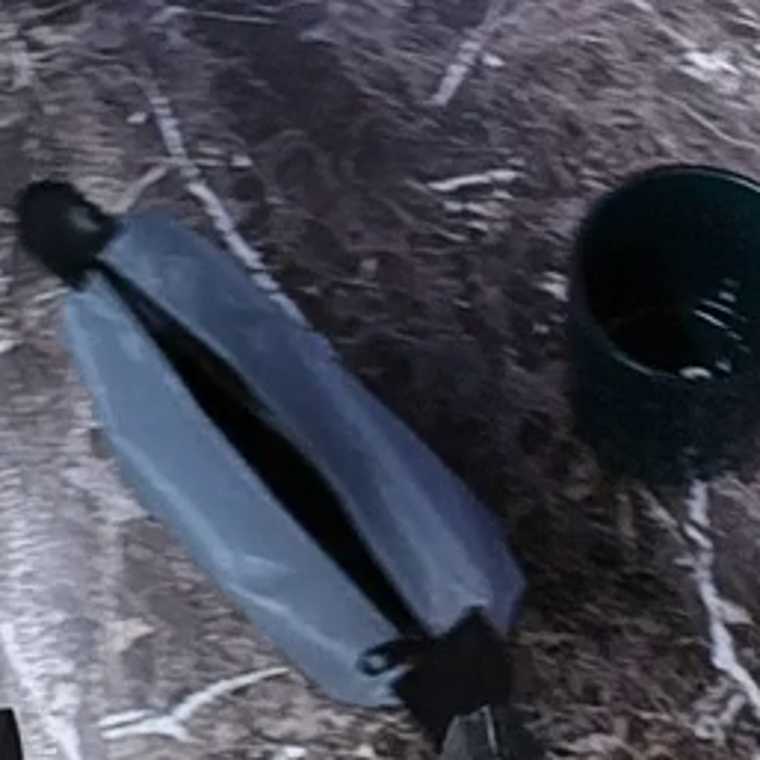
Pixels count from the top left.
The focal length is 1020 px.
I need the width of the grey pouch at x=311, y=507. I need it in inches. Looks like 2.9 in.
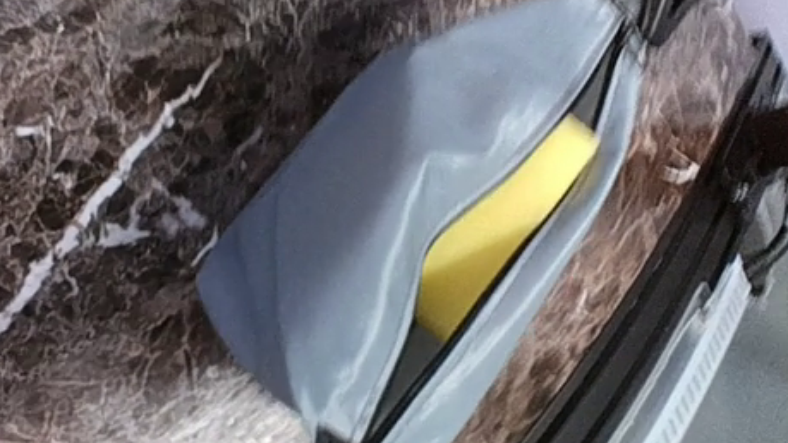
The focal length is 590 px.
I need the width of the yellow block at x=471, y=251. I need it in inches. Looks like 0.8 in.
